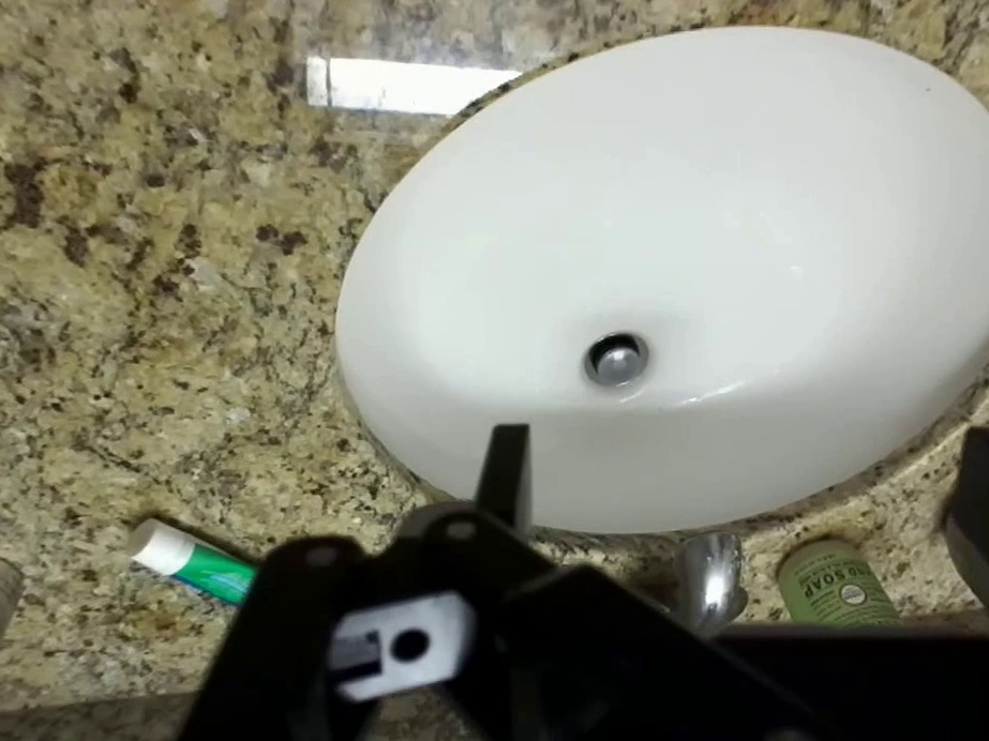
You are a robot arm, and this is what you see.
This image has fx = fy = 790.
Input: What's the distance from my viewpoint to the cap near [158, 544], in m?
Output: Close to 0.416 m.
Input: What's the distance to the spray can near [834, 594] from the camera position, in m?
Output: The camera is 0.534 m from the spray can near [834, 594].
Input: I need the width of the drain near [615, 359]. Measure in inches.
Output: Something like 1.4 in.
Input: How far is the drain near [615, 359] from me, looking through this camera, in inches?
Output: Estimated at 16.9 in.
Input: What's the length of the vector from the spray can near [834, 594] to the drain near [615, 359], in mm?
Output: Roughly 243 mm.
